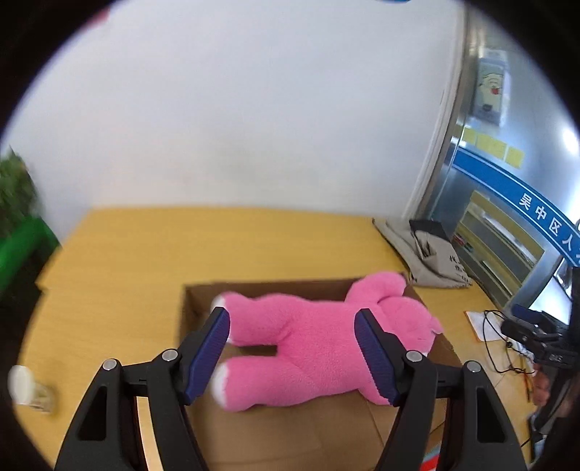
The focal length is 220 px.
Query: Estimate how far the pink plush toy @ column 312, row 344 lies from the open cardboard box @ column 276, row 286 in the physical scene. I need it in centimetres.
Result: Approximately 12.0cm.
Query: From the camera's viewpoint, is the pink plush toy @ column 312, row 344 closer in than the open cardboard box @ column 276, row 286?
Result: Yes
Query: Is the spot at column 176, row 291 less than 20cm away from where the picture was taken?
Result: No
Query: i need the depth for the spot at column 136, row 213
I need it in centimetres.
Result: The depth is 58.4cm.
